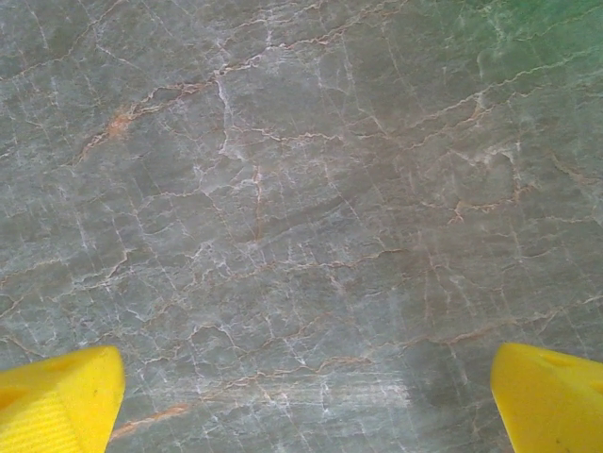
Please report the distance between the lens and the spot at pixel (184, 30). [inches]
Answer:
~7.9 in
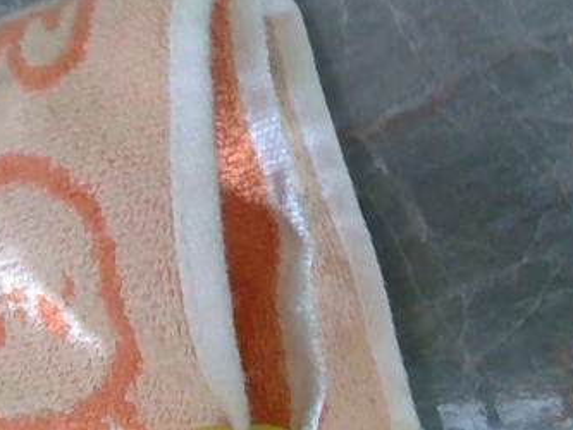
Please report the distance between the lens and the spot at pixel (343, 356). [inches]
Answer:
~5.3 in
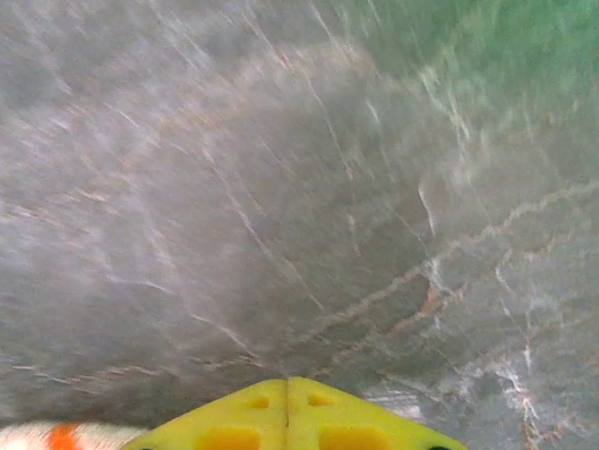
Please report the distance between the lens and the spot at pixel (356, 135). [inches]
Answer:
~4.1 in
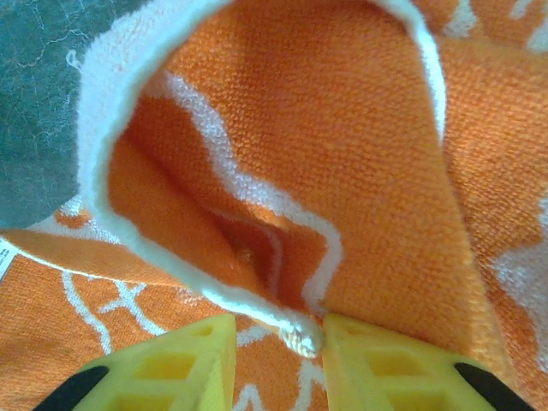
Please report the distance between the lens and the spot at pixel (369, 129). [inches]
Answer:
~3.2 in
